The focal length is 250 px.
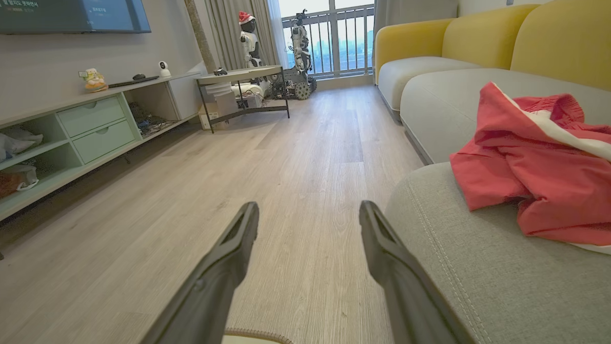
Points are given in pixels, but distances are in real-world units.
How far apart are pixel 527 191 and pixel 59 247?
1.530m

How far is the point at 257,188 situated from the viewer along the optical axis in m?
1.274

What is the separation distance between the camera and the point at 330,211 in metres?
1.020

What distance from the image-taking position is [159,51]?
8.054 feet

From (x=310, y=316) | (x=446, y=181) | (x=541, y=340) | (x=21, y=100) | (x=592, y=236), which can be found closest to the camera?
(x=541, y=340)

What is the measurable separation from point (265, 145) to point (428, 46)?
1.957 m

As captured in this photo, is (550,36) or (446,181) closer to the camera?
(446,181)

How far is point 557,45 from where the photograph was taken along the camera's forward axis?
3.557ft

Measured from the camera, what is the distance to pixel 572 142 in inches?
9.94

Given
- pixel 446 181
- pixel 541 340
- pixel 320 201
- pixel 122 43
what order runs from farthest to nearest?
pixel 122 43
pixel 320 201
pixel 446 181
pixel 541 340

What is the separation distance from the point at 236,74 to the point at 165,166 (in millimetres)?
1025

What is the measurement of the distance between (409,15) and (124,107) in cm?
316.5

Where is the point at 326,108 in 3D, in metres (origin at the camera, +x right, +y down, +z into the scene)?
(0.210, -0.646, 2.614)

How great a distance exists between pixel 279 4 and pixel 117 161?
2.931 m

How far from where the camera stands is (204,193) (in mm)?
1300

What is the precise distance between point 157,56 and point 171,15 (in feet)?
1.912

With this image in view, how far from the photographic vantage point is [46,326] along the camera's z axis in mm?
709

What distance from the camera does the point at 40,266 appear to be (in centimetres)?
95.9

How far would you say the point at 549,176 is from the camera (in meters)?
0.268

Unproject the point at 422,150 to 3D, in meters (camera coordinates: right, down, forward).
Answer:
(0.551, -0.100, 1.202)

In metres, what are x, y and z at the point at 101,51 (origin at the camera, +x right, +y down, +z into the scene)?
(-1.545, -0.913, 1.902)

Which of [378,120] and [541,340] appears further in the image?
[378,120]

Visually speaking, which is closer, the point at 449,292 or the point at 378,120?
the point at 449,292
